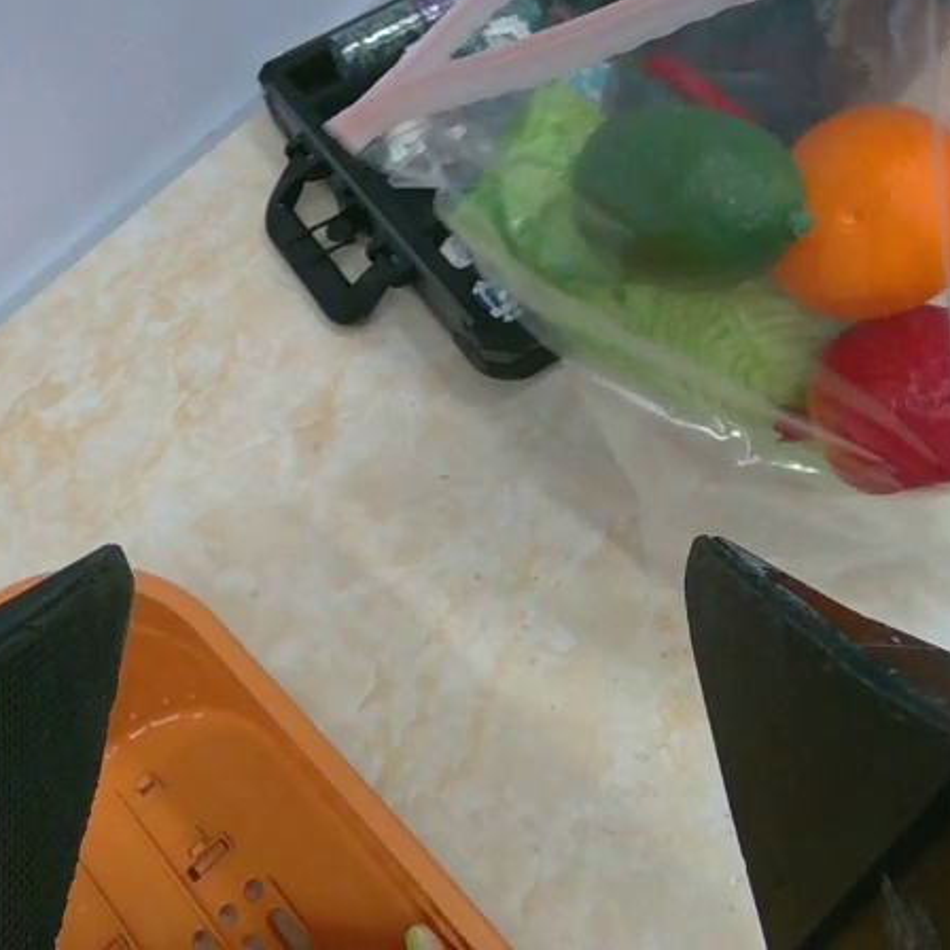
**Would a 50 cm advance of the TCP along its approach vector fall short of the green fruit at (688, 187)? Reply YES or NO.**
NO

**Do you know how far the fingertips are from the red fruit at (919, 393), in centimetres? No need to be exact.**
I estimate 23 cm.

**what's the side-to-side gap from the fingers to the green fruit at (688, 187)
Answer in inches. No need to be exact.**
Something like 4 in right.

